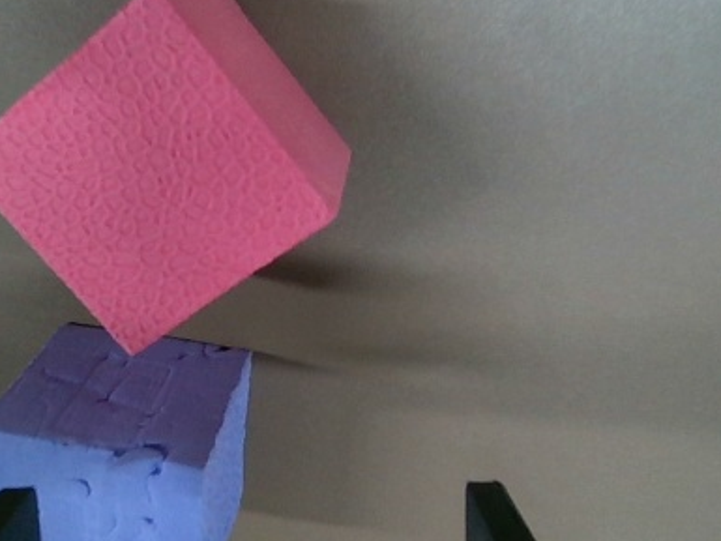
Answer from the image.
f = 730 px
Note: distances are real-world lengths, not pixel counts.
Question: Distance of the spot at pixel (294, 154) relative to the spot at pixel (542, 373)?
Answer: They're about 120 mm apart.

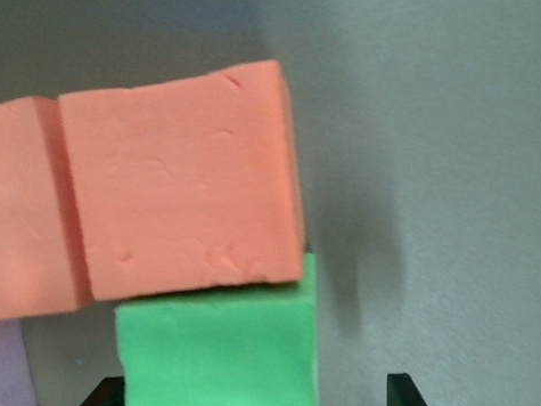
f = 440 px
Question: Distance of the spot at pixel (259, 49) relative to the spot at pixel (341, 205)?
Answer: They're about 70 mm apart.

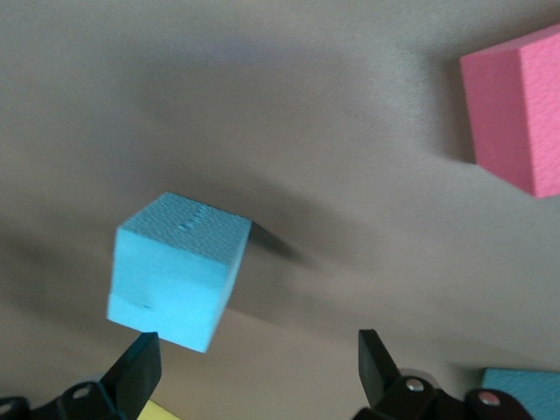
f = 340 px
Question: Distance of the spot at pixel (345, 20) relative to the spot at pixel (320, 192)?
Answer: They're about 93 mm apart.

